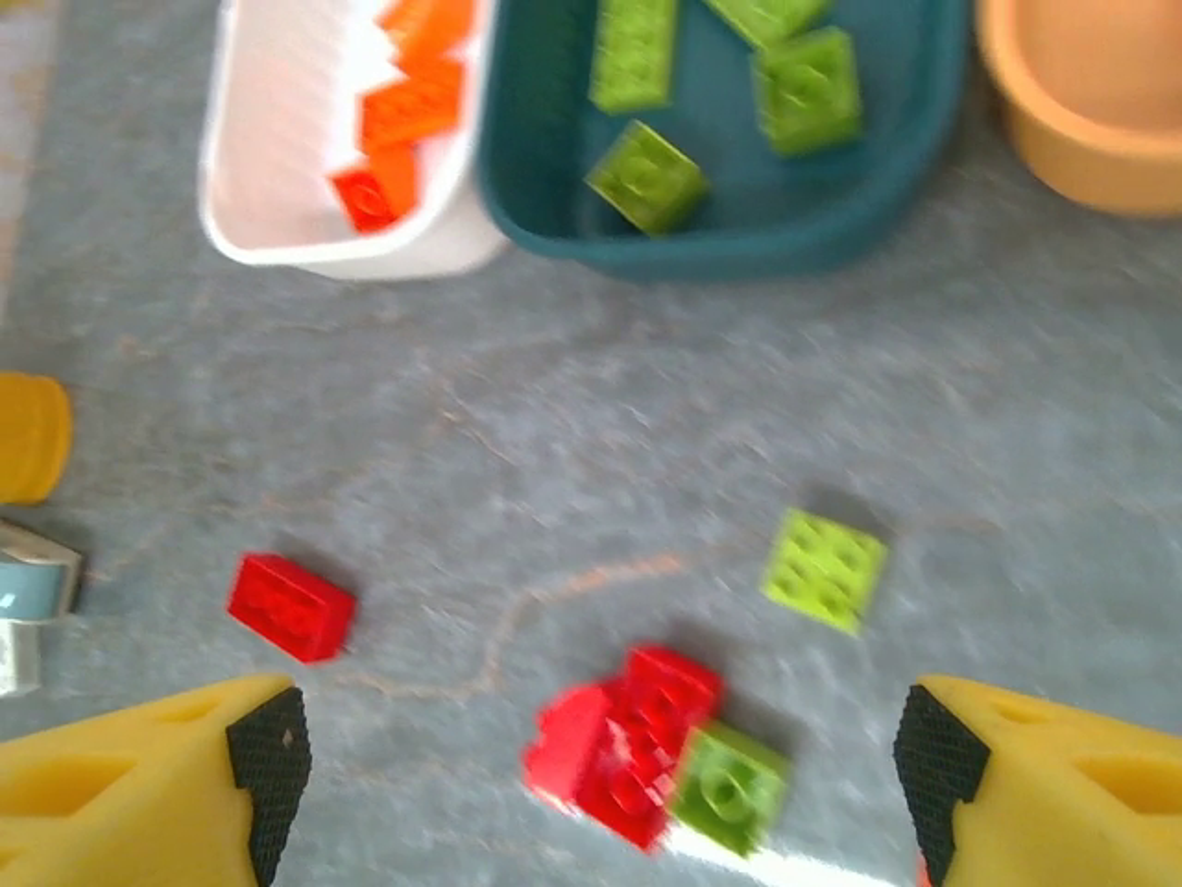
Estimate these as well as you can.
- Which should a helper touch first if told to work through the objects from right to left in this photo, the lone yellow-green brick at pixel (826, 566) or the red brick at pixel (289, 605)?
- The lone yellow-green brick.
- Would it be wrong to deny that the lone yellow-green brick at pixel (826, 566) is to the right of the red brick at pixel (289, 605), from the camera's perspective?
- Yes.
